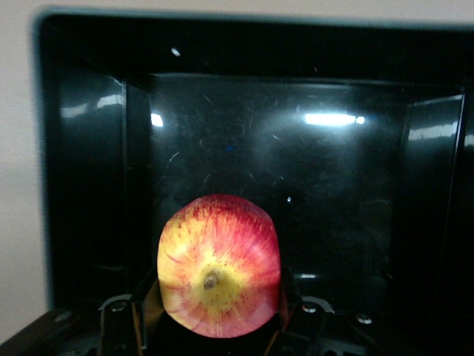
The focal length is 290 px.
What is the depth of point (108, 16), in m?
0.157
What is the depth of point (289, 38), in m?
0.177
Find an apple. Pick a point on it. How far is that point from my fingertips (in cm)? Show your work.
Where the fingertips would meet: at (221, 289), depth ≈ 16.4 cm
Apple: at (219, 271), depth ≈ 13.0 cm
Forward = object depth − fingertip depth = 13.0 − 16.4 = -3.4 cm
Right of the fingertips ≈ 0.1 cm
Down from the fingertips ≈ -2.2 cm
Distance = √(forward² + right² + down²) = √((-3.4)² + 0.1² + (-2.2)²) = 4.1 cm
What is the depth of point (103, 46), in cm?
19.5
